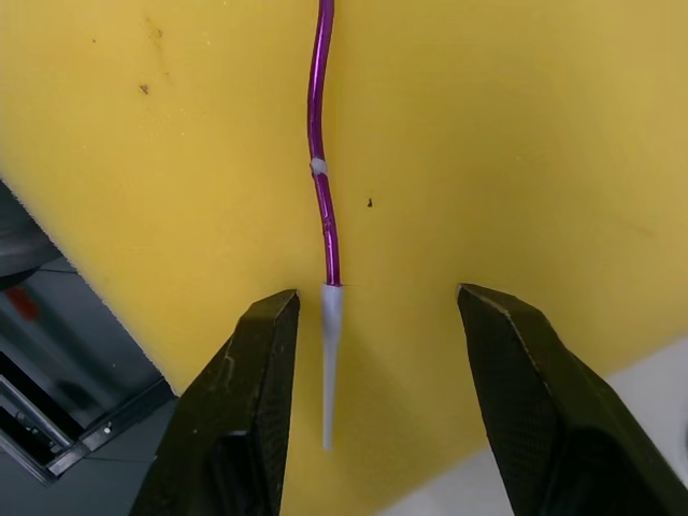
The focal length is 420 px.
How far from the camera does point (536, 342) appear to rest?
7.0 centimetres

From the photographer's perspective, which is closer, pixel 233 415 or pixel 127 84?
pixel 233 415

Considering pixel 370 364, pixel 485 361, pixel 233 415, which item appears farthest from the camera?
pixel 370 364

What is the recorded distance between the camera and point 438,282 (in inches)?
4.03

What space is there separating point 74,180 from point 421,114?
0.08 m

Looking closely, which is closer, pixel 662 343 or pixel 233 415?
pixel 233 415

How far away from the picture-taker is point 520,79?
3.64 inches

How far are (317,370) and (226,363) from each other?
4.3 centimetres

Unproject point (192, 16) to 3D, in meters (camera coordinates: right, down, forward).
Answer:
(-0.031, -0.050, 0.089)

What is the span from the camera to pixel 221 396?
0.06 metres

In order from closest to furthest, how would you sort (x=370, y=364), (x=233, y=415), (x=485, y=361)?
(x=233, y=415)
(x=485, y=361)
(x=370, y=364)

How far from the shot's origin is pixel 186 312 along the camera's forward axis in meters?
0.10

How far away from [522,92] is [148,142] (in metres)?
0.08

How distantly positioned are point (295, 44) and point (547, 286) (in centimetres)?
8.2

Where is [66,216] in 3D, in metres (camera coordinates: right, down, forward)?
(-0.064, -0.009, 0.098)

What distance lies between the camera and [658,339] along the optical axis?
109mm

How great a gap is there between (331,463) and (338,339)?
36mm

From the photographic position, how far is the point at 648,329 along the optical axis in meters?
0.11

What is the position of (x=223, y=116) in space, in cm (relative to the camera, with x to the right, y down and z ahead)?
(-2.6, -3.0, 9.3)

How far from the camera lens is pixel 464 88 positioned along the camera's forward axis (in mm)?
92

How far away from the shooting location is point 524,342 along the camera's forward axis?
0.229 feet

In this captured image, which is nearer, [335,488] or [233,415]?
[233,415]
